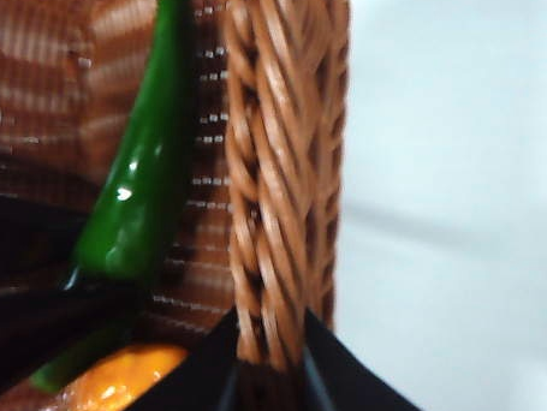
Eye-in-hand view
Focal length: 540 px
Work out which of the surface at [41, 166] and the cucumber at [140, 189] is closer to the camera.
the cucumber at [140, 189]

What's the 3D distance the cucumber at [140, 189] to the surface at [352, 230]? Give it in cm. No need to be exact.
15cm

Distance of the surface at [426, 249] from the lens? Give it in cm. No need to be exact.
28cm

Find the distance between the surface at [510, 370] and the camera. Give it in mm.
238mm

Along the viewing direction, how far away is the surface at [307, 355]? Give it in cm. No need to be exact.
10cm

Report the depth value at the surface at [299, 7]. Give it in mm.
104mm

